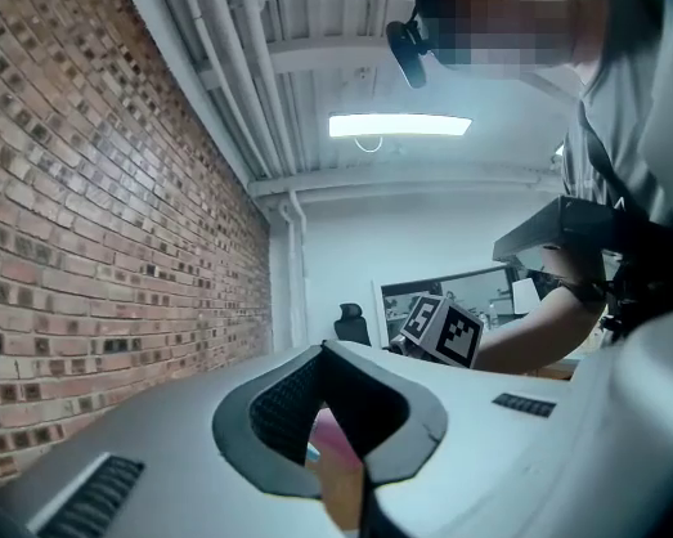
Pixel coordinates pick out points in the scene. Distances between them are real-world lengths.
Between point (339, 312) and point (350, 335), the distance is 0.34 metres.
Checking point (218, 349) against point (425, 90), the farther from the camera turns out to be point (425, 90).
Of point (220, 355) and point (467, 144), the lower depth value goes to point (220, 355).
